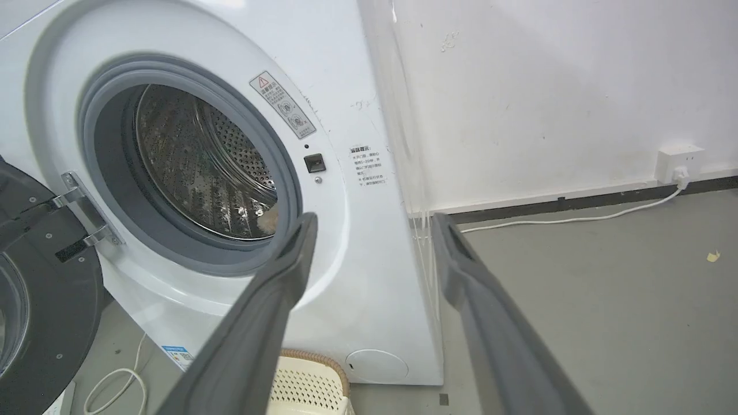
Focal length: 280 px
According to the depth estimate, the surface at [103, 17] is 291 millimeters from the camera.
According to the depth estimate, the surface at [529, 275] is 691 millimeters from the camera.
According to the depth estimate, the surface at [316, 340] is 489 millimeters from the camera.
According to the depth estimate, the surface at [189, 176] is 526 millimeters from the camera.
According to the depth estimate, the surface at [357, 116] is 283 millimeters from the camera.
